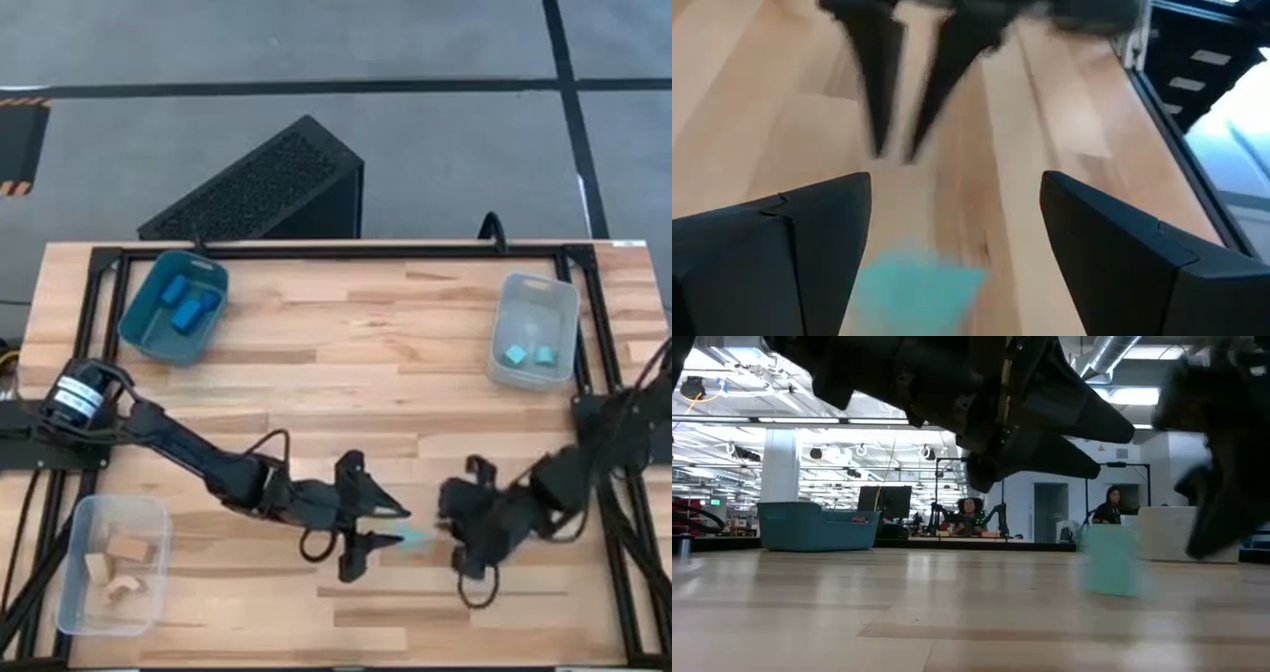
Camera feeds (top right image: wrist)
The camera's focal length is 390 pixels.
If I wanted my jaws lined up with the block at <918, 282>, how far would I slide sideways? left by 11mm
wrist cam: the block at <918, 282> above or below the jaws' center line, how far down by 73mm
